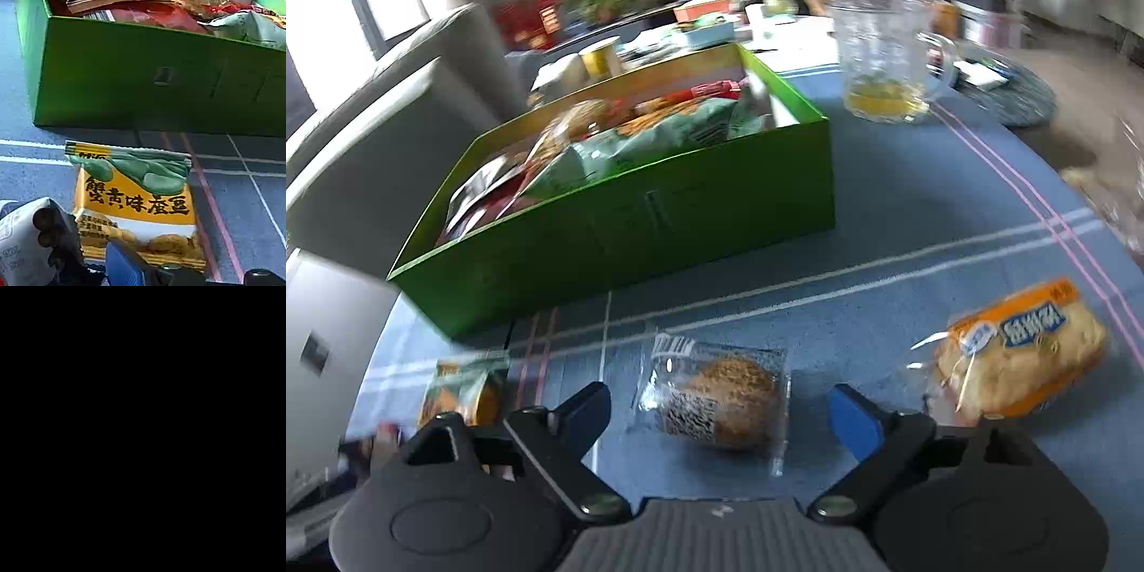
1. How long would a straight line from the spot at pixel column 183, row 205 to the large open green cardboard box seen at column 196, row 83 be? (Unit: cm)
8.5
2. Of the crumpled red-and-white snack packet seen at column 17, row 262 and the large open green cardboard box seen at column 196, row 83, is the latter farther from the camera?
Yes
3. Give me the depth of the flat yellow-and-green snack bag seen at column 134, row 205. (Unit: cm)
18.5
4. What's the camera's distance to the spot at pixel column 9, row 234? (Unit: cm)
12.2
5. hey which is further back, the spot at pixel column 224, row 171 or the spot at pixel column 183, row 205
spot at pixel column 224, row 171
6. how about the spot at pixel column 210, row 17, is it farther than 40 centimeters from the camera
No
